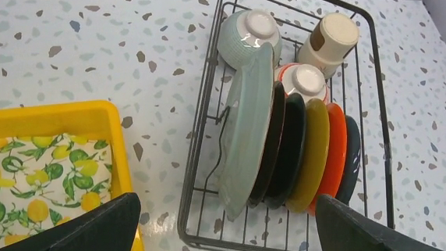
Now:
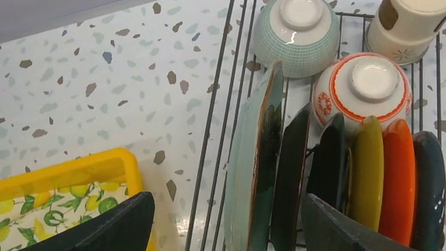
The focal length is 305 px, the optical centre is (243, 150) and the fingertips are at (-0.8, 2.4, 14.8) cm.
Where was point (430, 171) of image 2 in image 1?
[352, 139]
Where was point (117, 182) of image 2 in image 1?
[85, 138]
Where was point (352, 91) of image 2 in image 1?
[295, 85]
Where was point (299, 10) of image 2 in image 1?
[260, 23]
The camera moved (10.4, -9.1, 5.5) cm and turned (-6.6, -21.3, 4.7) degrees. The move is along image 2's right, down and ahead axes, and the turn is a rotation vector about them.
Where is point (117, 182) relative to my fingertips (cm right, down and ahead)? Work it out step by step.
In image 1: (85, 138)
Lens distortion: small
With the camera's turn undone = (85, 138) rotated by (6.6, 21.3, -4.7) degrees = (208, 113)
Shift in x = 208 − 117 = 91 px
Pixels from centre = 208 − 243 = -35 px
Depth = (focal length × move right − pixels from centre × move ahead) / shift = (305 × 10.4 − (-35) × 5.5) / 91 = (3172 − (-192.5)) / 91 = 3364.5 / 91 = 37.0 cm
Right of the camera ≈ -15.4 cm
Down from the camera ≈ 3.9 cm
From the fingertips = (right, down, depth) − fingertips = (-15.4, 3.9, 37.0) − (-0.8, 2.4, 14.8) = (-14.6, 1.5, 22.2) cm
Between the fingers? no
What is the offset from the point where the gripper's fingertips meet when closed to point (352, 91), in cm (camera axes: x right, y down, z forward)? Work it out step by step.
In image 1: (295, 85)
Lens distortion: small
With the camera's turn undone = (295, 85) rotated by (6.6, 21.3, -4.7) degrees = (422, 24)
Shift in x = 422 − 352 = 70 px
Pixels from centre = 422 − 243 = 179 px
Depth = (focal length × move right − pixels from centre × move ahead) / shift = (305 × 10.4 − 179 × 5.5) / 70 = (3172 − 984.5) / 70 = 2187.5 / 70 = 31.2 cm
Right of the camera = (x − centre x) × depth / focal length = (352 − 243) × 31.2 / 305 = 11.2 cm
Down from the camera = (y − centre y) × depth / focal length = (91 − 150) × 31.2 / 305 = -6.0 cm
From the fingertips = (right, down, depth) − fingertips = (11.2, -6.0, 31.2) − (-0.8, 2.4, 14.8) = (12.0, -8.4, 16.4) cm
Between the fingers? no
